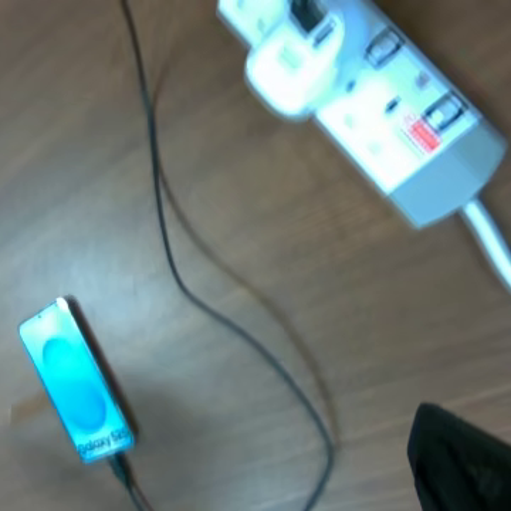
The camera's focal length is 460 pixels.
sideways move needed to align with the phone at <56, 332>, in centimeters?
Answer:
12.4 cm left
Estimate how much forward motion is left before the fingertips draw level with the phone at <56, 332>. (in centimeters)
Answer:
About 28.5 cm
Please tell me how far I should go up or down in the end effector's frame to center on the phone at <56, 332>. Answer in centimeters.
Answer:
17.1 cm down
